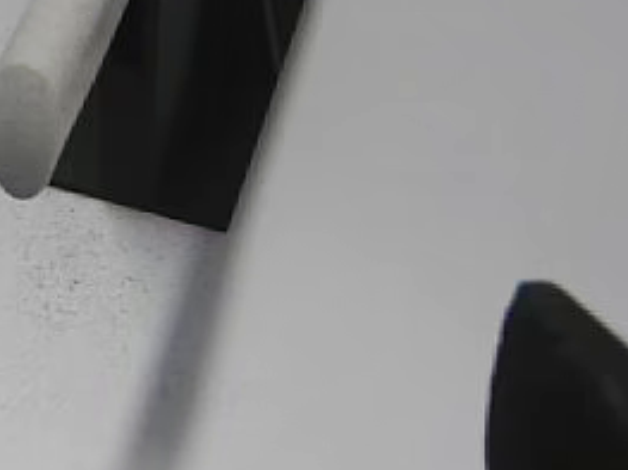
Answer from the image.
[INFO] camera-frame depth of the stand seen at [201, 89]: 45 centimeters
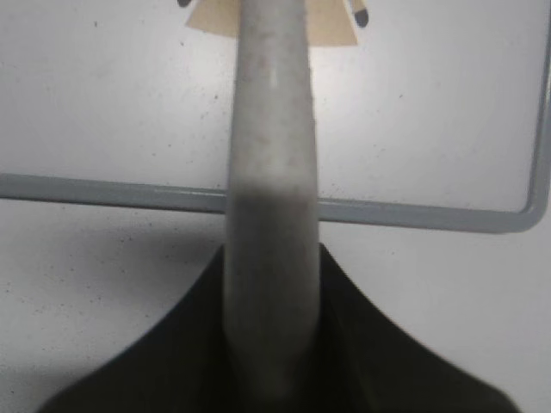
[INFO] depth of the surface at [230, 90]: 15 centimeters
